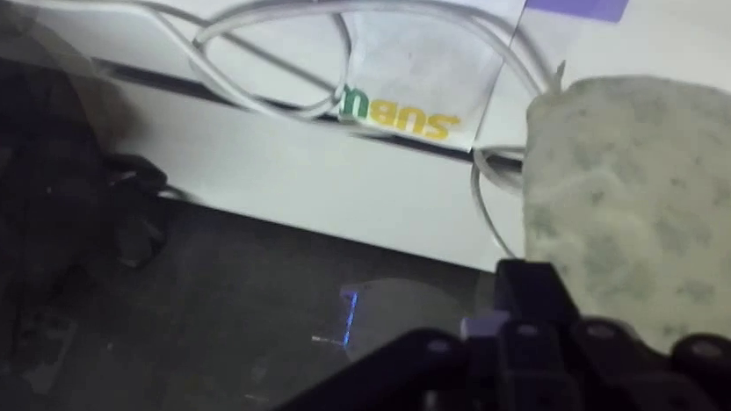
closer to camera (the surface at (595, 37) vs the surface at (185, 193)): the surface at (595, 37)
closer to camera (the surface at (159, 293) vs the surface at (572, 328)): the surface at (572, 328)
closer to camera (the surface at (111, 248) vs the surface at (148, 55)): the surface at (148, 55)
measured depth of the surface at (354, 392): 10.5 centimetres
line length the surface at (354, 392) to the surface at (159, 293): 65.0 centimetres
point-to-point distance the surface at (148, 55)–the surface at (185, 193): 18.8 centimetres
real distance the surface at (111, 248) to the surface at (595, 37): 53.7 centimetres
